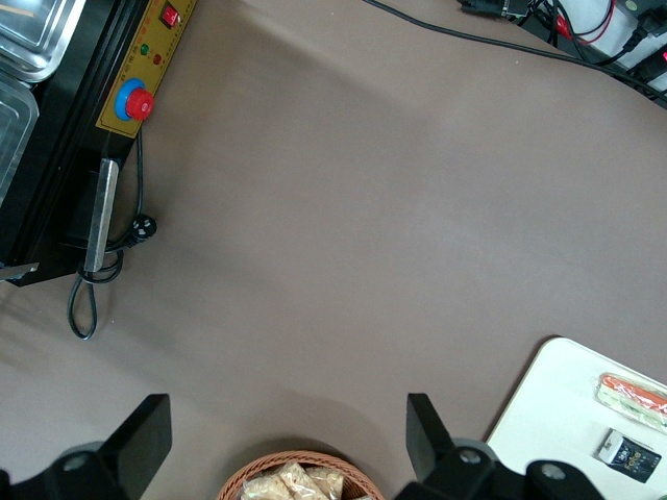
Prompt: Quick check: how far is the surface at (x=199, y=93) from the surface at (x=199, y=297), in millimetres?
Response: 291

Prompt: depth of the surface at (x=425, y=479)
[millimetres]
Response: 90

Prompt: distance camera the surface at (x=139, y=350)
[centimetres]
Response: 60.7

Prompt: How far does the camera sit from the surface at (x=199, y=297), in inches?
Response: 23.5

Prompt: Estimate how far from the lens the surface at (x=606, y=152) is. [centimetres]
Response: 56.4

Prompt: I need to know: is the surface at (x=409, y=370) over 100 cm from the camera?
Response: Nope

